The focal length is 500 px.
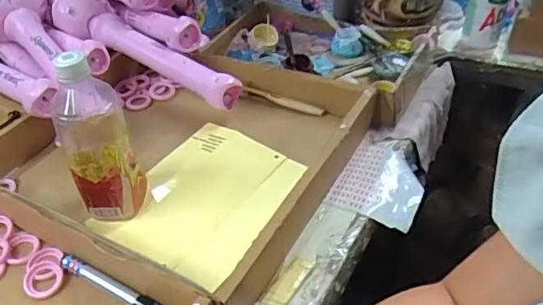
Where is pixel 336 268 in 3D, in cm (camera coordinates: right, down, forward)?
(5.9, 10.9, 48.6)

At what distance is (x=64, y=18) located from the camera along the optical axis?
0.700m

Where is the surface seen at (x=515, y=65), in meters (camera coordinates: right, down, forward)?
(0.350, -0.127, 0.770)

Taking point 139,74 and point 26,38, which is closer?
point 26,38

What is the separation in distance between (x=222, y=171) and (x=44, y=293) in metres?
0.231

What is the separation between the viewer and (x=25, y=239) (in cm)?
50.2

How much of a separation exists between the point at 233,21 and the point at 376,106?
0.292m

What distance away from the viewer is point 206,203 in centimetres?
54.7

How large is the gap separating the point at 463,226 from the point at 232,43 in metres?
0.587

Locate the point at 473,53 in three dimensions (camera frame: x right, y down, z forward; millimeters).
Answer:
(298, -149, 786)

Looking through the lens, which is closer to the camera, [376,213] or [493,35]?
[376,213]

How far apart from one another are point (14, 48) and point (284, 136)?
16.69 inches

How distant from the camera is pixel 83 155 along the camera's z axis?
1.526ft

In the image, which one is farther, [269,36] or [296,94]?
[269,36]

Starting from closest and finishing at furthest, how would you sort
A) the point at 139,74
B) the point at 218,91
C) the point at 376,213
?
the point at 376,213, the point at 218,91, the point at 139,74

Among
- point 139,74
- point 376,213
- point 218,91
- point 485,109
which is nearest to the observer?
point 376,213

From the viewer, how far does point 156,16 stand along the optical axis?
71.6 cm

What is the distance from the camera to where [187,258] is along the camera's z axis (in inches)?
19.26

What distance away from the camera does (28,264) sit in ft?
1.545

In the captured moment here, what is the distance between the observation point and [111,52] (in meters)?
0.712

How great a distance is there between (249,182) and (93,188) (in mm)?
174

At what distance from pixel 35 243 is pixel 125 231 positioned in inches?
3.75

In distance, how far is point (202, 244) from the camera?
50.4cm
